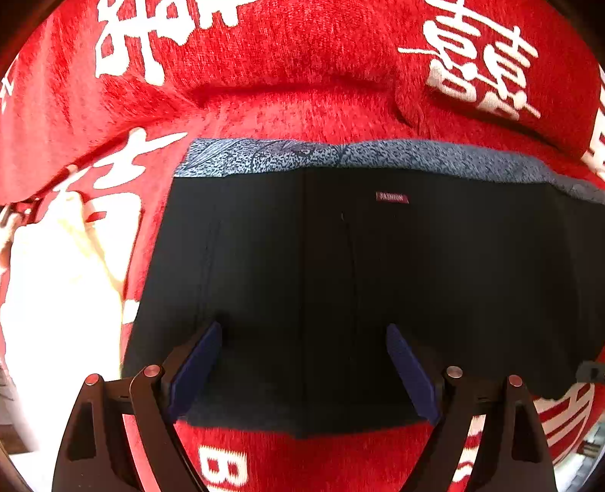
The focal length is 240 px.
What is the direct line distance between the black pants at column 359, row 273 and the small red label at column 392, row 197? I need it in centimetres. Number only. 5.5
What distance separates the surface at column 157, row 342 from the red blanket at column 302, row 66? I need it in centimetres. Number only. 23.0
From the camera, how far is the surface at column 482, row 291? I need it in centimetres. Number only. 11.1
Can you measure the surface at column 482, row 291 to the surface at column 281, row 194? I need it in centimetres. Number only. 13.9
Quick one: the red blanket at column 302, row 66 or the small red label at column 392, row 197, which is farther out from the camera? red blanket
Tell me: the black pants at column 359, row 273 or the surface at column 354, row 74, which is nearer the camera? black pants at column 359, row 273
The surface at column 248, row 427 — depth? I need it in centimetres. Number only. 9.5
